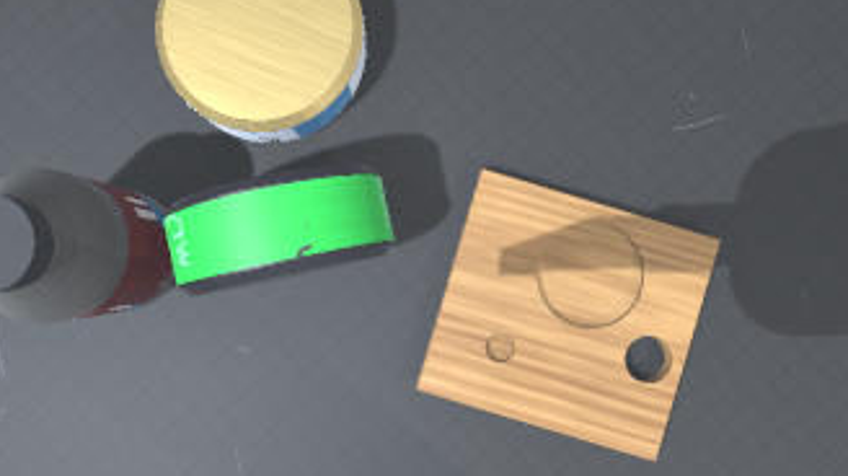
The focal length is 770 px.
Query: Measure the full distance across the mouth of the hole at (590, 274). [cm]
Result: 4.7
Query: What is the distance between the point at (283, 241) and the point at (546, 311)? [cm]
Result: 13.1
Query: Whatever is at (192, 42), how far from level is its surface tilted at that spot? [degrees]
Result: 0
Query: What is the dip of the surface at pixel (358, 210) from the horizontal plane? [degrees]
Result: 51
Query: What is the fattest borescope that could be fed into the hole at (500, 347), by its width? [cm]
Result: 1.3
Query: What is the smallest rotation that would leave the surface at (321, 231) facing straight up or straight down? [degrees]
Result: 27
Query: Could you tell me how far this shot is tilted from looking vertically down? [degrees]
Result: 3
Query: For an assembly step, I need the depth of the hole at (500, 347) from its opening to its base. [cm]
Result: 0.5
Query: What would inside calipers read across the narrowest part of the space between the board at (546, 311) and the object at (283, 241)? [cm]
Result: 3.4
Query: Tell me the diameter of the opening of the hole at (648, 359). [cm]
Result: 2.1
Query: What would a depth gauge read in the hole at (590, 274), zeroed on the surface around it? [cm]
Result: 0.4
